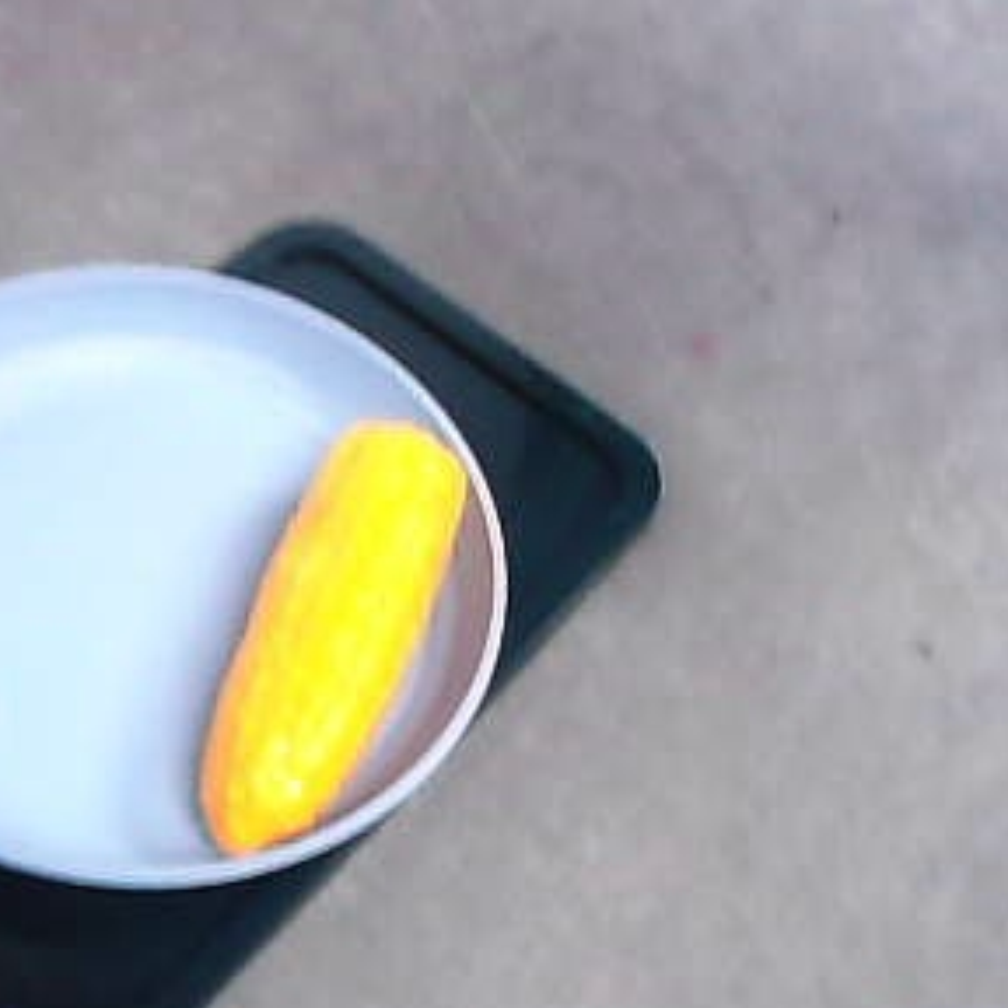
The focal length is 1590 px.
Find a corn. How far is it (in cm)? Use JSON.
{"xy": [355, 568], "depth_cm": 45.2}
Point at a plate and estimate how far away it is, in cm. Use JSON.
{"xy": [29, 505], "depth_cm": 48.8}
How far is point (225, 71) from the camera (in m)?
0.600
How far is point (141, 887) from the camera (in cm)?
41.9
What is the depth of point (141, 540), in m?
0.488
